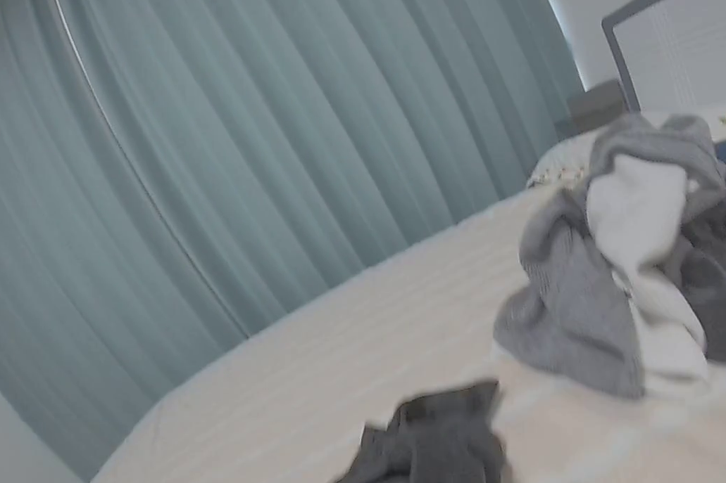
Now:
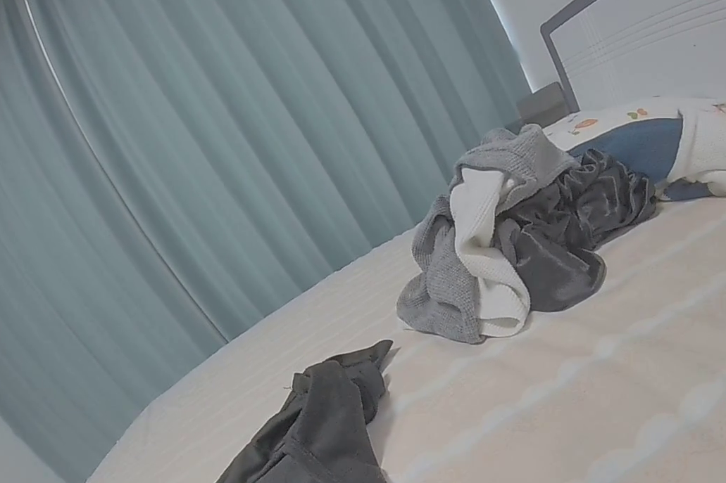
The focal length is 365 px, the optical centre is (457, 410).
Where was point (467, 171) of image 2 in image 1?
[627, 161]
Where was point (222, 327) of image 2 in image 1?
[241, 320]
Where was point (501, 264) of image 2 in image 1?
[673, 295]
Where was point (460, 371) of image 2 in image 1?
[629, 448]
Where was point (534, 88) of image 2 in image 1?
[588, 86]
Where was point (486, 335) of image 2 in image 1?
[648, 391]
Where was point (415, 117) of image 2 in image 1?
[461, 107]
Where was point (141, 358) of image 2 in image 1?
[155, 348]
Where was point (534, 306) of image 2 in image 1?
[711, 356]
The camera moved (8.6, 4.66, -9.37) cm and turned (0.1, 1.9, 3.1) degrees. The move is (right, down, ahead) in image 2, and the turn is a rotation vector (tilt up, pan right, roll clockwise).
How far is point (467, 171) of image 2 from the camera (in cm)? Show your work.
Match in image 1: (627, 161)
Lens distortion: too large to triangulate
Depth by eye ≈ 29.5 cm
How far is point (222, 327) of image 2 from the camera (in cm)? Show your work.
Match in image 1: (241, 320)
Lens distortion: too large to triangulate
Depth by eye ≈ 147.2 cm
